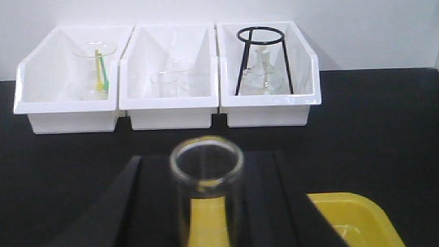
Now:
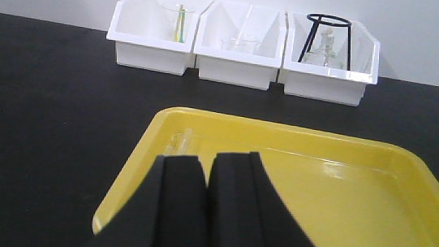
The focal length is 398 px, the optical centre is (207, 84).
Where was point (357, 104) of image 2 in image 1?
[305, 123]
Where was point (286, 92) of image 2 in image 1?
[230, 125]
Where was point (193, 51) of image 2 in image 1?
[119, 107]
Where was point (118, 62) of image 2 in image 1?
[36, 132]
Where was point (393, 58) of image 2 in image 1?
[333, 51]
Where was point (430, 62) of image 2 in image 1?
[370, 48]
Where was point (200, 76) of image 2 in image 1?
[134, 128]
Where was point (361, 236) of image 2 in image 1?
out of view
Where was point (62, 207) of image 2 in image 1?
out of view
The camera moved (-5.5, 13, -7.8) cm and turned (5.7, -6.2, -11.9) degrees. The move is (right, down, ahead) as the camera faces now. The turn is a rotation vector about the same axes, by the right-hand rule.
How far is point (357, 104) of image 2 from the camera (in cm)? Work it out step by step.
Match in image 1: (305, 123)
Lens distortion: small
Corrected for the turn = (305, 123) rotated by (-5.7, 6.2, 11.9) degrees = (339, 190)
Parallax in y = 190 - 104 = 86 px
Pixels from centre = 190 - 84 = 106 px
Depth = (focal length × move down - pixels from centre × move ahead) / parallax = (398 × 13 - 106 × (-7.8)) / 86 = (5174 - (-826.8)) / 86 = 6000.8 / 86 = 69.8 cm
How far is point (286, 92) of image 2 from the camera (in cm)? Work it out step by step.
Match in image 1: (230, 125)
Lens distortion: small
Corrected for the turn = (230, 125) rotated by (-5.7, 6.2, 11.9) degrees = (261, 175)
Parallax in y = 175 - 92 = 83 px
Pixels from centre = 175 - 84 = 91 px
Depth = (focal length × move down - pixels from centre × move ahead) / parallax = (398 × 13 - 91 × (-7.8)) / 83 = (5174 - (-709.8)) / 83 = 5883.8 / 83 = 70.9 cm
